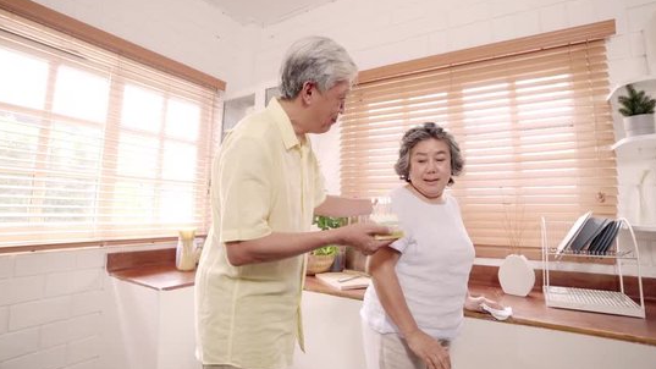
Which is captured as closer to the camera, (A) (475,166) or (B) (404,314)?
(B) (404,314)

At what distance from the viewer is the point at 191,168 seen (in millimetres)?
2714

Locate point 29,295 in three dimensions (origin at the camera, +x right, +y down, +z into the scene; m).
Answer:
(-1.55, 0.57, 1.82)

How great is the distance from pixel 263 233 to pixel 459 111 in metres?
1.66

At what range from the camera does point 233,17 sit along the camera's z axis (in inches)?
117

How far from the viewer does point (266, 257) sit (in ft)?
2.75

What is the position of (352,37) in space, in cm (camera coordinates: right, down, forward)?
(19, -114, 254)

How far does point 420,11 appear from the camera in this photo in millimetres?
2249

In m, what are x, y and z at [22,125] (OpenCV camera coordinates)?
(-1.62, -0.32, 1.83)

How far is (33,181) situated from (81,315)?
811mm

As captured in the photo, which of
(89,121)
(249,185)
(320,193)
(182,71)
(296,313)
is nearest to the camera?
(249,185)

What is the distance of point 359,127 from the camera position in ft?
8.03

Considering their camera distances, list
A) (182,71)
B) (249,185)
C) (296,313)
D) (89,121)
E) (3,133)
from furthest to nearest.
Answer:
(182,71), (89,121), (3,133), (296,313), (249,185)

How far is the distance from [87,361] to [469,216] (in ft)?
7.89

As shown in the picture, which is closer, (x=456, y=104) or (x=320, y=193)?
(x=320, y=193)

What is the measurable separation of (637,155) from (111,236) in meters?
3.00

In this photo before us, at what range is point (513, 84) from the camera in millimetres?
1893

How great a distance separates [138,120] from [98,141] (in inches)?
12.2

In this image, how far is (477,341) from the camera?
4.57 feet

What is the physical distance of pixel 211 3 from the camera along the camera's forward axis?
2782 millimetres

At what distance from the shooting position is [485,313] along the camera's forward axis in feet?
4.58

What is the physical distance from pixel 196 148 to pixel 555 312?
8.48ft

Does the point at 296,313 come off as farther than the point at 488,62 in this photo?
No
